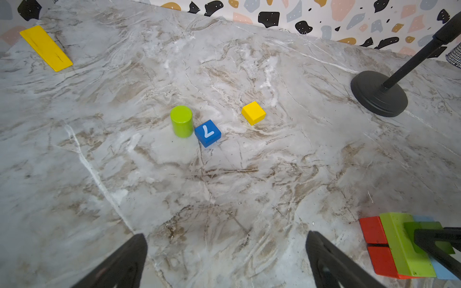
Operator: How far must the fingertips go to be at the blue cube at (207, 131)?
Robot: ~173 mm.
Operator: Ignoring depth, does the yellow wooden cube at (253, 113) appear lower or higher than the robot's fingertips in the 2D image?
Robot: Higher.
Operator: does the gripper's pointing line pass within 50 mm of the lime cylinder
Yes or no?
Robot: No.
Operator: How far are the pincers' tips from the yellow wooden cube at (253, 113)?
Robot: ~215 mm.
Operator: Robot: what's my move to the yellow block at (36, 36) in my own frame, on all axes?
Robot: Left 295 mm / up 124 mm / forward 245 mm.
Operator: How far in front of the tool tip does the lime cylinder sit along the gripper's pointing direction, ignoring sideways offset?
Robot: ~163 mm.
